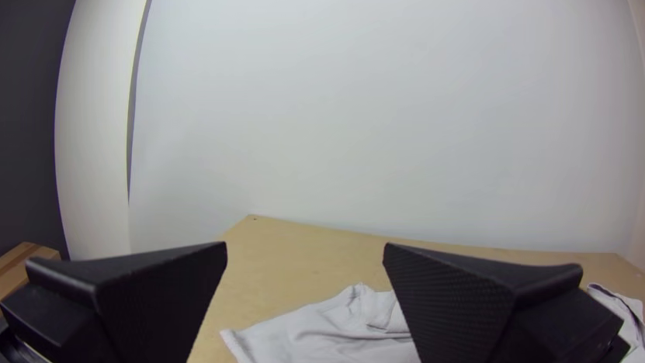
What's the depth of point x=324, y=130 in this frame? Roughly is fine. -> Depth: 0.56 m.
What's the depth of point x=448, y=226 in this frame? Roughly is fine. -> Depth: 0.56 m.
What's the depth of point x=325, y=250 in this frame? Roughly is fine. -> Depth: 0.47 m.
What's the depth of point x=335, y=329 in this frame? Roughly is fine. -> Depth: 0.25 m.
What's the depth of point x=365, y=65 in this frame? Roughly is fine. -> Depth: 0.53 m.
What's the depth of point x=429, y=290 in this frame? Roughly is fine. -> Depth: 0.07 m.
